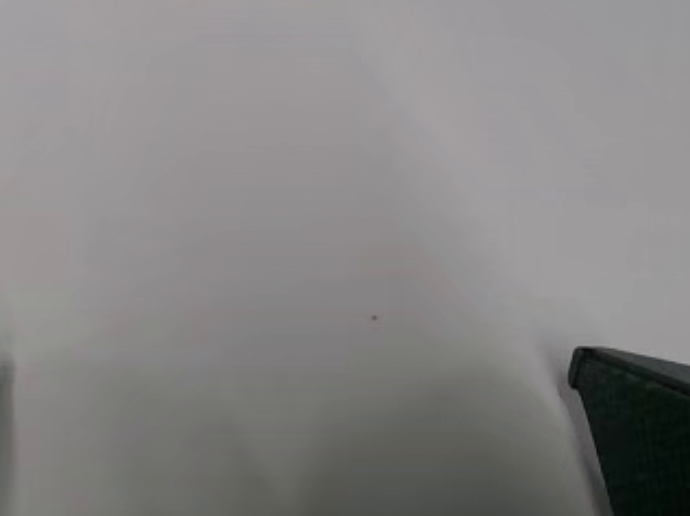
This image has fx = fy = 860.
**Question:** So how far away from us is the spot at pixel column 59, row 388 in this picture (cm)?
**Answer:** Somewhere near 10.0 centimetres.

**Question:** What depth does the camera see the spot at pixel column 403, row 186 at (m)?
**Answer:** It's about 0.135 metres away.

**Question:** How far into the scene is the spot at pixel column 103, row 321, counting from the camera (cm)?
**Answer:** Its depth is about 10.8 centimetres.

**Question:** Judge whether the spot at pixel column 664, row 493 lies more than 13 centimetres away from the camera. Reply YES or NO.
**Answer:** NO

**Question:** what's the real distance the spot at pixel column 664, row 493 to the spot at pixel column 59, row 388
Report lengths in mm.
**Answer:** Around 67 millimetres.

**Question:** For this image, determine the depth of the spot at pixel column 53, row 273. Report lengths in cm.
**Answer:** Approximately 11.3 centimetres.

